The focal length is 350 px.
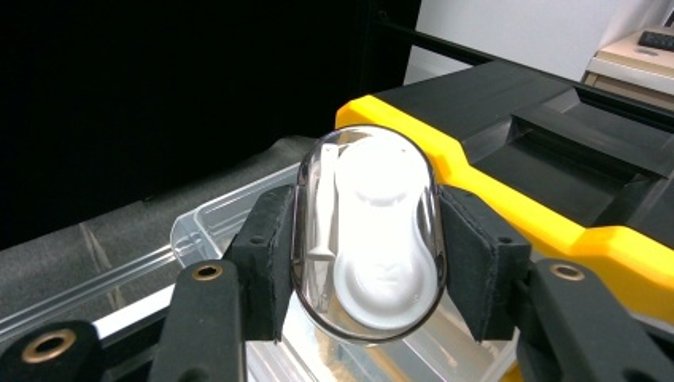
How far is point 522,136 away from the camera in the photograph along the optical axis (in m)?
0.18

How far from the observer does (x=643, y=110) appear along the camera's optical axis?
802 mm

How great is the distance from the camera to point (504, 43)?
1.17 metres

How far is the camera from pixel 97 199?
4.004 ft

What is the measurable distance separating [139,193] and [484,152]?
4.624 feet

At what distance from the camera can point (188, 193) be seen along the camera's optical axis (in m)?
1.54

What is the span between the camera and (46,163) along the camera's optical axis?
3.470 feet

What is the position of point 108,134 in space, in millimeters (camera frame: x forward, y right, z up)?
(1121, -743, 183)

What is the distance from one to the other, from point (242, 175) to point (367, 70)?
773 mm

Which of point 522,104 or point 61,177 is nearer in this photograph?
point 522,104

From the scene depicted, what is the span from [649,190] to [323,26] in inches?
55.45

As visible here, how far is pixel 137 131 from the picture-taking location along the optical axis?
3.843 ft

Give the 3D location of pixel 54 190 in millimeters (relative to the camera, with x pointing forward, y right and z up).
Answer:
(1116, -916, 1)

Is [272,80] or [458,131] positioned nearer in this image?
[458,131]

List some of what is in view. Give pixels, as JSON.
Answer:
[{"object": "clear oval case", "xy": [366, 239]}]

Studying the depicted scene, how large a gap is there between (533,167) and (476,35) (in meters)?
1.27

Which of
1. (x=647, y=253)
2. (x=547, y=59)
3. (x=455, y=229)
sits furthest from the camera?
(x=547, y=59)

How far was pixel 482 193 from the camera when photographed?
13.9 centimetres
